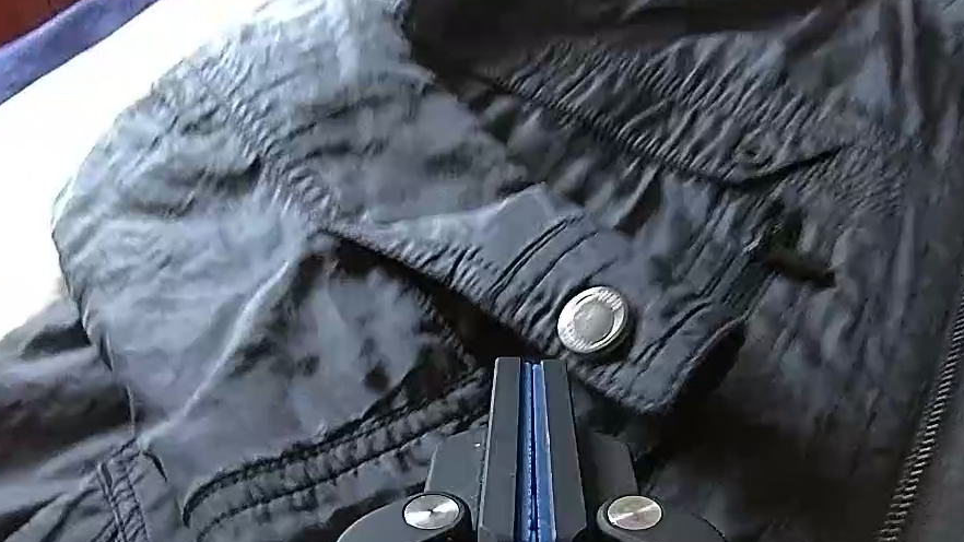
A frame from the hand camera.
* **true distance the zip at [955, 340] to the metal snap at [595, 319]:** 10 cm
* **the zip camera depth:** 15 cm
